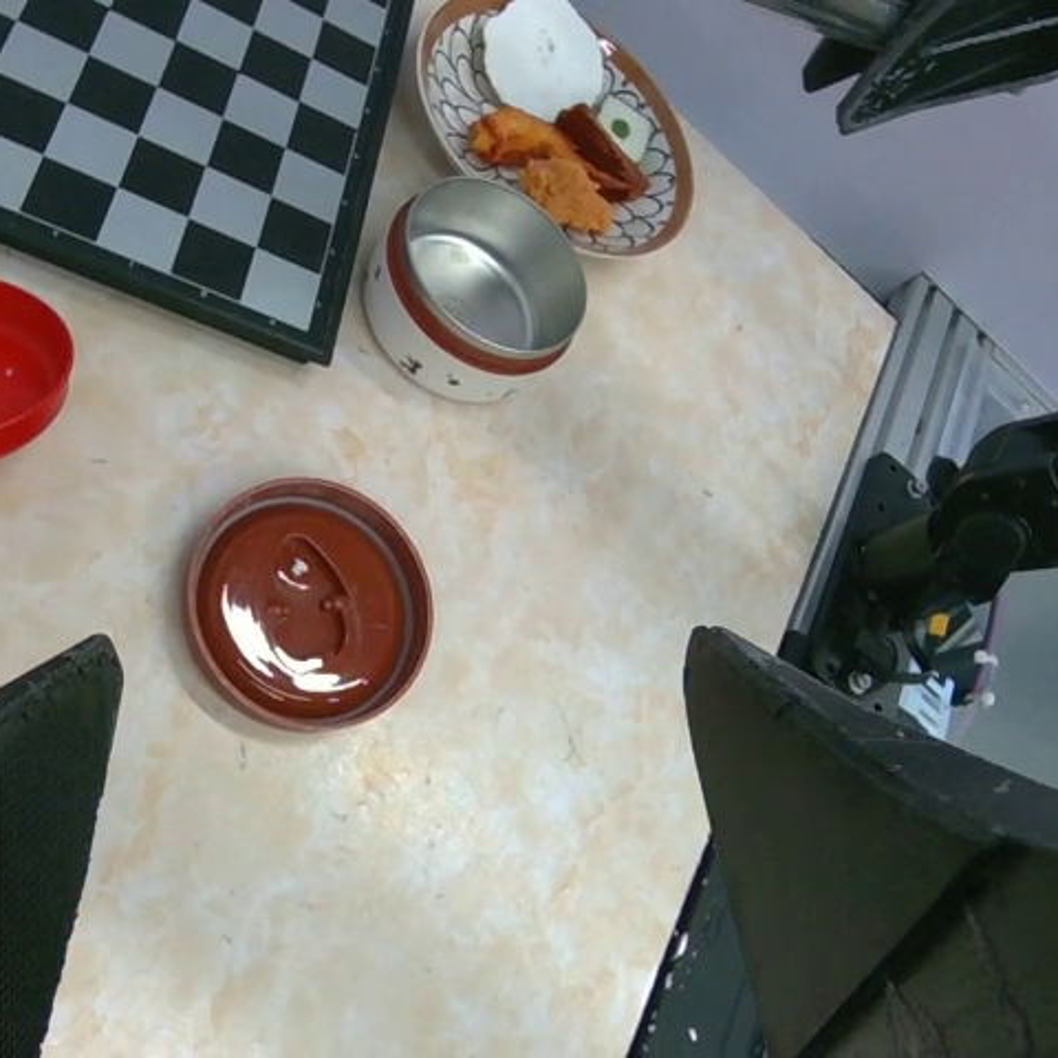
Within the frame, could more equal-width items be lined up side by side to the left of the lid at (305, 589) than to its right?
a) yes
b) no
b) no
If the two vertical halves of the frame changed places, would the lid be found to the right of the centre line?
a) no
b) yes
b) yes
